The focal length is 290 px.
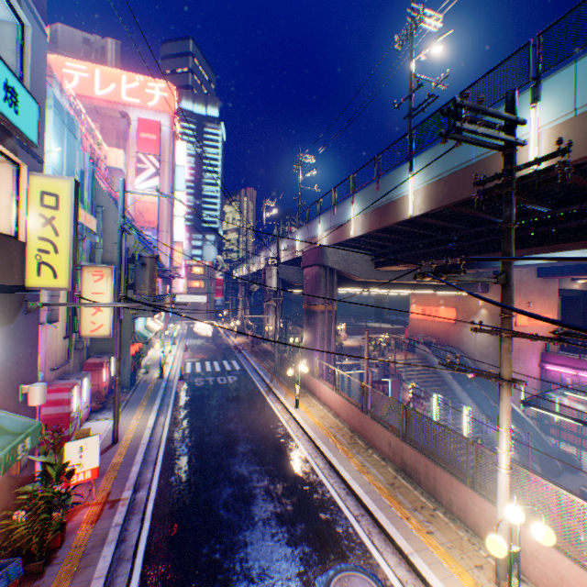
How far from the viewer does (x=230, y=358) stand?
27.1 m

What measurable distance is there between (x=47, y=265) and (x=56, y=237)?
2.16ft

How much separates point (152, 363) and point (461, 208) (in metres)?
23.3

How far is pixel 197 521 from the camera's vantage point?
7.66m

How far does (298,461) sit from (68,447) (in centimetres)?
701

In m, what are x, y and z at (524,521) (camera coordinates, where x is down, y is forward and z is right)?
(4.73, 6.09, 4.79)

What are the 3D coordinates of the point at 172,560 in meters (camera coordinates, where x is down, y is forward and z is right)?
(5.94, 6.52, -2.68)

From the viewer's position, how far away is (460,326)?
2959 cm

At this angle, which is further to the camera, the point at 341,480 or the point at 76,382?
the point at 76,382

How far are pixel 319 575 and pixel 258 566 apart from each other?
4.41 ft

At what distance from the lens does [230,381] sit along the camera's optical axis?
65.7ft

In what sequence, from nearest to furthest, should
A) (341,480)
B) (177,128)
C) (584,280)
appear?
1. (341,480)
2. (584,280)
3. (177,128)

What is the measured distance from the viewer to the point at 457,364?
23.6 feet

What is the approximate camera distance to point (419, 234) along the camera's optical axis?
657 inches

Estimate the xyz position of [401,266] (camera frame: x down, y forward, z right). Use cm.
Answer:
(-180, 1950, 716)

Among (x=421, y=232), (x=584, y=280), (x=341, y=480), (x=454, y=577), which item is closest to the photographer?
(x=454, y=577)

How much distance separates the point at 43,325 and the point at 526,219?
18.7m

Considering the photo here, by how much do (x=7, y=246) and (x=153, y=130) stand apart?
3843 centimetres

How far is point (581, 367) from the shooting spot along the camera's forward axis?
23.7 metres

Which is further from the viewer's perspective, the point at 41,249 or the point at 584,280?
the point at 584,280

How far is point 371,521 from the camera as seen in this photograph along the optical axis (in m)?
7.79

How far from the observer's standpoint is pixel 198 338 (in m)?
37.9

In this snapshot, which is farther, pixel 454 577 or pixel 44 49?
pixel 44 49
